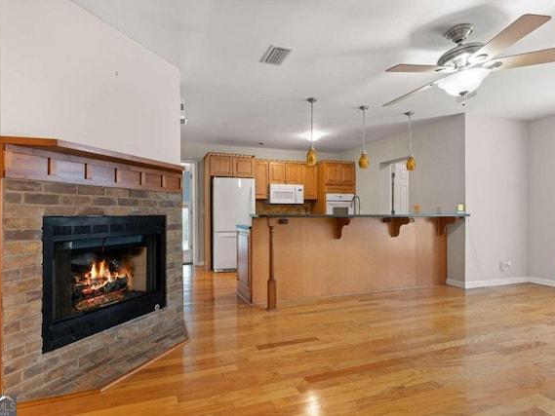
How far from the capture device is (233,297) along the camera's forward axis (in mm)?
3853

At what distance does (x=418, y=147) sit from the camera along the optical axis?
512cm

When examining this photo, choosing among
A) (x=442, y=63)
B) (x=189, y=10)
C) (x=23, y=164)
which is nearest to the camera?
(x=23, y=164)

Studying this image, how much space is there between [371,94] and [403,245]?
211 centimetres

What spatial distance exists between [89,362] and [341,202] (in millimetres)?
5382

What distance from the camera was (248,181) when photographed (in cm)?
578

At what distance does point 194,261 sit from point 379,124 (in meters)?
4.19

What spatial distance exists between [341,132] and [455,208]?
6.98 ft

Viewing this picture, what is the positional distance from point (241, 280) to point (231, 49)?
8.71ft

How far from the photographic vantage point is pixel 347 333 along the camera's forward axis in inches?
107

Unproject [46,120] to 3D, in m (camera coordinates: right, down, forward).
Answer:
(-1.38, -0.52, 1.78)

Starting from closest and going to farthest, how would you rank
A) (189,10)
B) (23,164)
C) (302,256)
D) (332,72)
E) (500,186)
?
(23,164) < (189,10) < (332,72) < (302,256) < (500,186)

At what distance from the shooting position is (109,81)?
214 centimetres

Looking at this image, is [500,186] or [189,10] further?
[500,186]

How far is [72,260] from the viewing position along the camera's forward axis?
2.00m

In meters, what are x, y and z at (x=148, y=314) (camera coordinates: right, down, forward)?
(-1.05, 0.86, 2.46)

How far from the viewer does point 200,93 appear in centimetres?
347

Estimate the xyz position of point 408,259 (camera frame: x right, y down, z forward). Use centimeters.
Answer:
(184, 73, 441)

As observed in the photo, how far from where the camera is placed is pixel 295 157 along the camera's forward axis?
676 centimetres

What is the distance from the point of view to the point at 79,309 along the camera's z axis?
202 centimetres

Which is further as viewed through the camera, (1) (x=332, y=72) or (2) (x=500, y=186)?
(2) (x=500, y=186)

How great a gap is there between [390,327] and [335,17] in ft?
8.57
